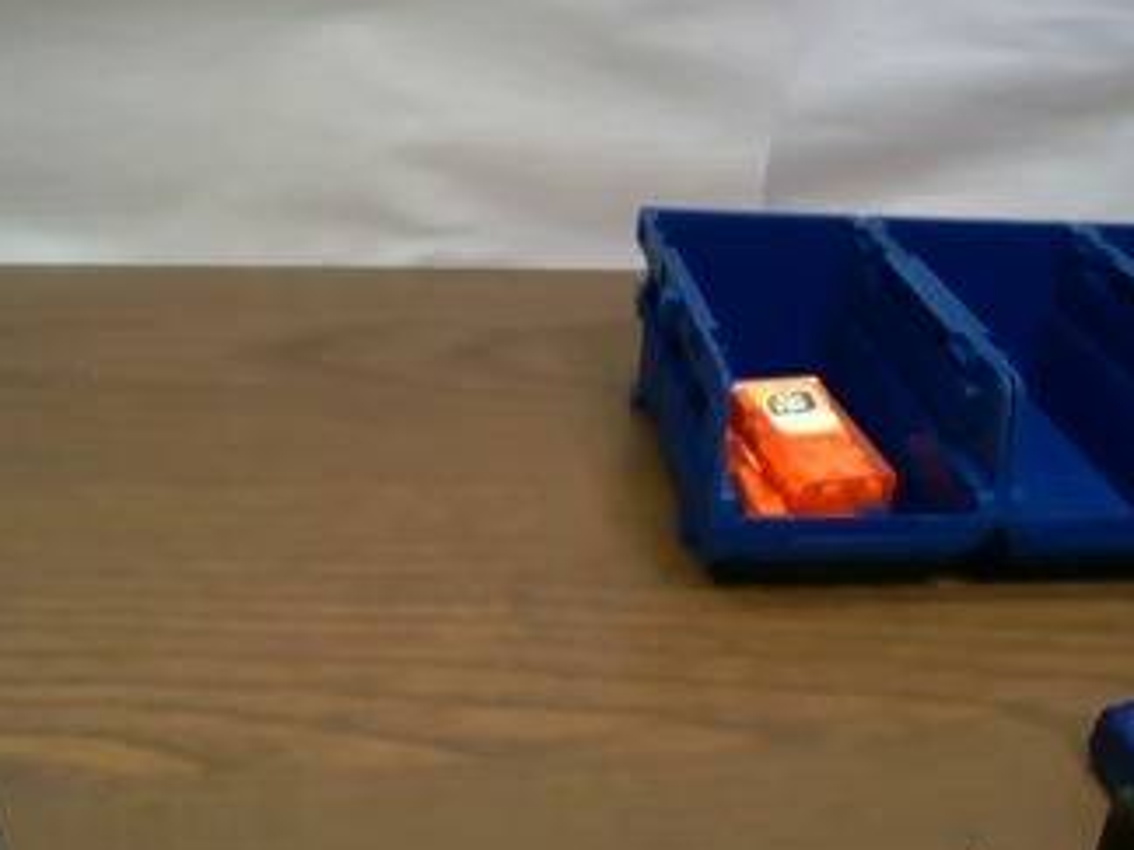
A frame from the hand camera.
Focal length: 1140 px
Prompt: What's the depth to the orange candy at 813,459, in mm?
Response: approximately 389 mm

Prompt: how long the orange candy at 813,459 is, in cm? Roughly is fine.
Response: approximately 6 cm

